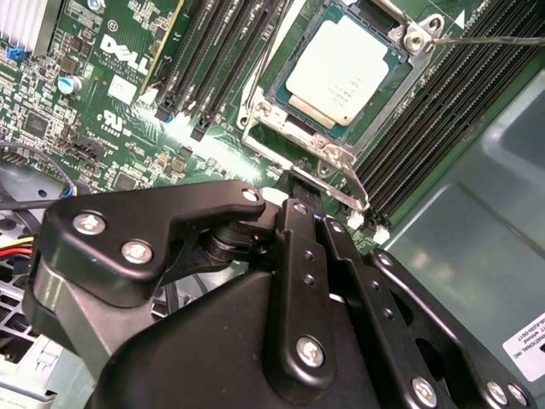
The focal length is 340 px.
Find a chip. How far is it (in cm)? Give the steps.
Pixel: (35, 125)
Endpoints: (26, 120), (46, 130)
Size in the image = sqrt((46 - 26)^2 + (130 - 120)^2) = 22 px
Real size: about 1.2 cm
Distance from the camera = focal length * real size / size in the image = 340 * 1.2 / 22 = 18.5 cm
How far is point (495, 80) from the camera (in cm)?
17.8
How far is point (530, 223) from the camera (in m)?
0.143
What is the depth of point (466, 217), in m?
0.177
